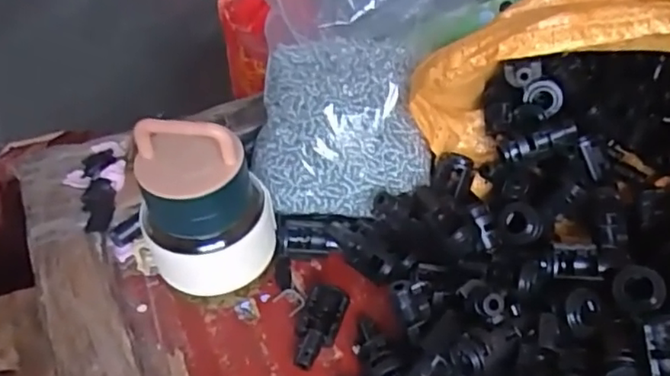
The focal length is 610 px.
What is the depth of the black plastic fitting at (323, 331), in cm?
38.3
